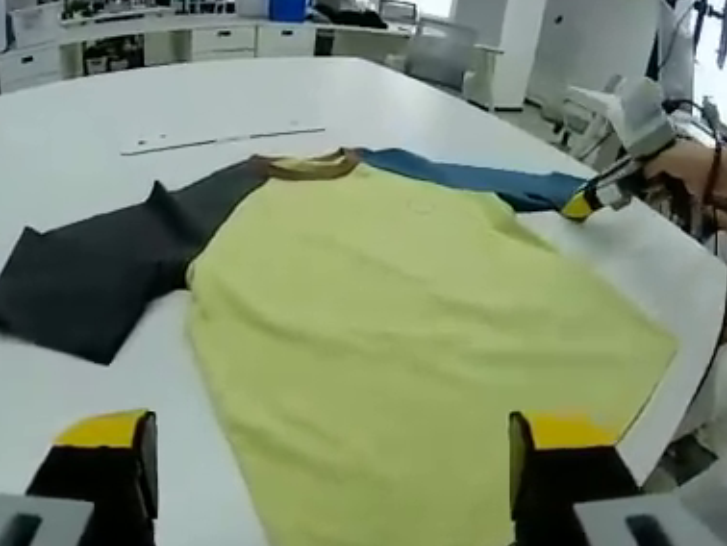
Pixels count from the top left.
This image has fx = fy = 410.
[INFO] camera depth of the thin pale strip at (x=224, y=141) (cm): 51
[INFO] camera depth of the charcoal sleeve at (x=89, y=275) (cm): 26
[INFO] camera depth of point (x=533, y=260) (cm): 37
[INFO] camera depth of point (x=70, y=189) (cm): 37
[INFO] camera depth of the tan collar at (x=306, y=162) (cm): 46
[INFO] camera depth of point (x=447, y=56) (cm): 261
